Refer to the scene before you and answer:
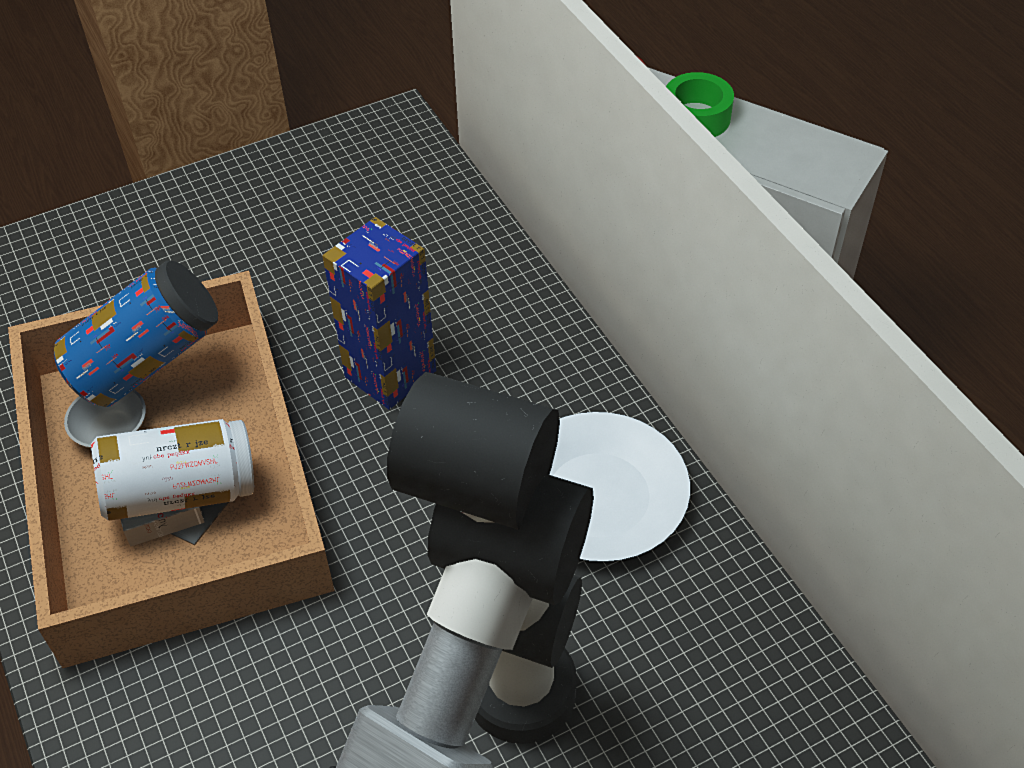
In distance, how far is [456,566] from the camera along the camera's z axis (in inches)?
30.83

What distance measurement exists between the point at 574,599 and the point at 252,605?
0.346 metres

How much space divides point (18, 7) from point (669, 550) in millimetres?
2893

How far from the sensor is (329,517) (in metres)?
1.295

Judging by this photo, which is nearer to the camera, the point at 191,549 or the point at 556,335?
the point at 191,549

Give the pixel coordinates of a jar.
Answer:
[172,468]

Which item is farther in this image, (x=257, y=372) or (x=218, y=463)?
(x=257, y=372)

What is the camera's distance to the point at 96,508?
4.275 ft

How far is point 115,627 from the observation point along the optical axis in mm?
1171

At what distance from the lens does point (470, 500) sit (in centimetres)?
74.9

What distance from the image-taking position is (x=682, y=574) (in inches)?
49.07

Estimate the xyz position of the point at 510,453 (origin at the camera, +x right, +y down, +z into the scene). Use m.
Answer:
(-0.001, 0.040, 0.734)

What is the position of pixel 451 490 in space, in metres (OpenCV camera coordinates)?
(-0.035, 0.062, 0.750)

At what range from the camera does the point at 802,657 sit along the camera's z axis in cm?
118.8

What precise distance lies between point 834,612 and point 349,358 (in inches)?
22.66

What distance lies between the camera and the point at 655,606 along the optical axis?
4.017 ft

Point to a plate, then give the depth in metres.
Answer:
[623,482], 1.311 metres

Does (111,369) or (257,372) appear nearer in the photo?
(111,369)

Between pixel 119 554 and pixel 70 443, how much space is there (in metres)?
0.159
